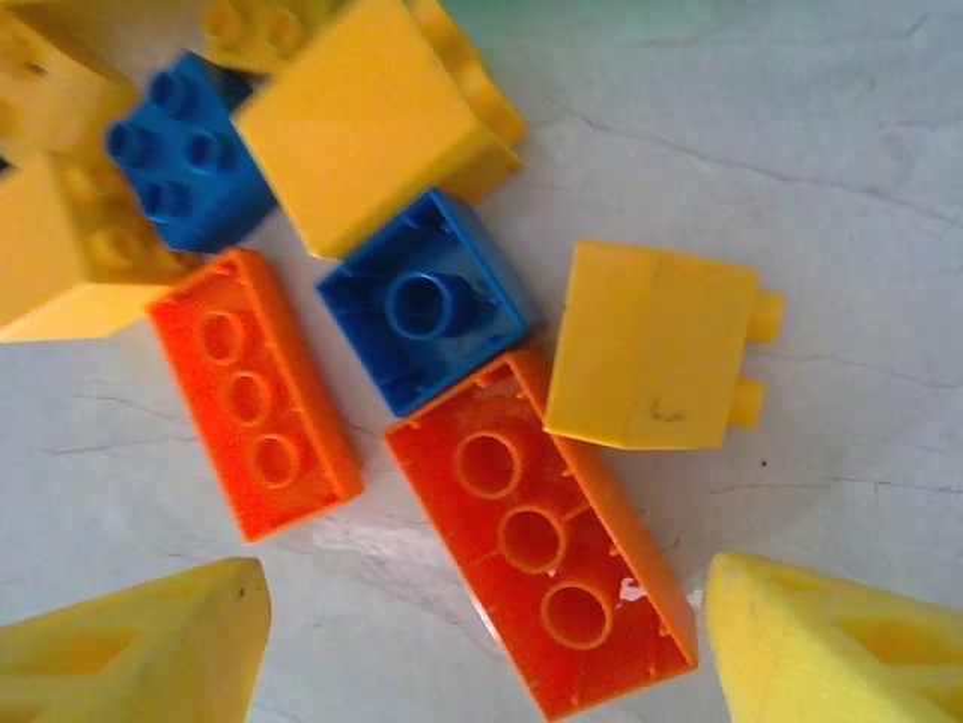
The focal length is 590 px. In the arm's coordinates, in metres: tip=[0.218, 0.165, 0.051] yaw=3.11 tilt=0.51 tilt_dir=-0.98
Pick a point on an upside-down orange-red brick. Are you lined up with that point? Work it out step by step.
Upside-down orange-red brick: pixel (542, 535)
Where the gripper would land: (514, 546)
Offset right in the picture ≈ 0.004 m
Offset up in the picture ≈ 0.001 m
Picture right, in the arm's axes = (cos(yaw), sin(yaw)) = (cos(3.11), sin(3.11)) = (-1.000, 0.032)
Picture up, in the arm's axes = (-sin(yaw), cos(yaw)) = (-0.032, -1.000)
Move = offset right · picture right + offset up · picture up = 0.004 · (-1.000, 0.032) + 0.001 · (-0.032, -1.000) = (-0.004, -0.001) m
Target = tip + move = (0.218, 0.165) + (-0.004, -0.001) = (0.214, 0.164) m
Distance to move = √((-0.004)² + (-0.001)²) = 0.004 m
Lined up (within 0.02 m)? 0.004 < 0.02, so yes
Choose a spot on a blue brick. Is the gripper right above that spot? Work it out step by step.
Blue brick: pixel (426, 298)
Where the gripper would land: (514, 546)
Offset right in the picture ≈ -0.019 m
Offset up in the picture ≈ 0.047 m
Picture right, in the arm's axes = (cos(yaw), sin(yaw)) = (cos(3.11), sin(3.11)) = (-1.000, 0.032)
Picture up, in the arm's axes = (-sin(yaw), cos(yaw)) = (-0.032, -1.000)
Move = offset right · picture right + offset up · picture up = -0.019 · (-1.000, 0.032) + 0.047 · (-0.032, -1.000) = (0.017, -0.048) m
Target = tip + move = (0.218, 0.165) + (0.017, -0.048) = (0.235, 0.117) m
Distance to move = √(0.017² + (-0.048)²) = 0.051 m
Lined up (within 0.02 m)? 0.051 ≥ 0.02, so no
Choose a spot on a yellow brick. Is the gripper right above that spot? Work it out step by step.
Yellow brick: pixel (655, 347)
Where the gripper would land: (514, 546)
Offset right in the picture ≈ 0.025 m
Offset up in the picture ≈ 0.038 m
Picture right, in the arm's axes = (cos(yaw), sin(yaw)) = (cos(3.11), sin(3.11)) = (-1.000, 0.032)
Picture up, in the arm's axes = (-sin(yaw), cos(yaw)) = (-0.032, -1.000)
Move = offset right · picture right + offset up · picture up = 0.025 · (-1.000, 0.032) + 0.038 · (-0.032, -1.000) = (-0.026, -0.037) m
Target = tip + move = (0.218, 0.165) + (-0.026, -0.037) = (0.192, 0.128) m
Distance to move = √((-0.026)² + (-0.037)²) = 0.045 m
Lined up (within 0.02 m)? 0.045 ≥ 0.02, so no
